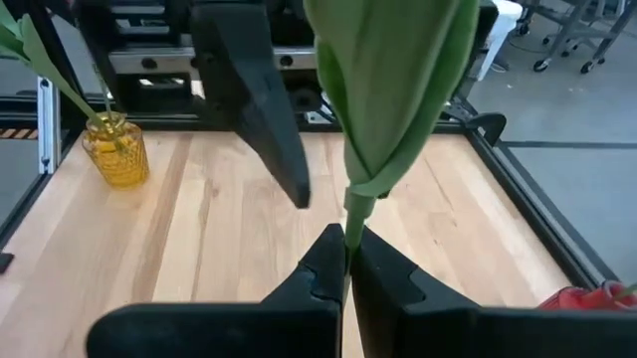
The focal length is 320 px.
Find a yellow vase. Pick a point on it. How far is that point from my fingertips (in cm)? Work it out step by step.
Where the fingertips would meet: pixel (351, 235), depth: about 10.9 cm
Yellow vase: pixel (113, 139), depth: about 42.9 cm
Forward = object depth - fingertip depth = 42.9 - 10.9 = 32.0 cm
Right of the fingertips: about -28.8 cm
Down from the fingertips: about -7.4 cm
Distance = sqrt(forward^2 + right^2 + down^2) = sqrt(32.0^2 + (-28.8)^2 + (-7.4)^2) = 43.7 cm
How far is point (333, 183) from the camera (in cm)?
52.6
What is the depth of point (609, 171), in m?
2.121
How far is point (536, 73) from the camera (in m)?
3.184
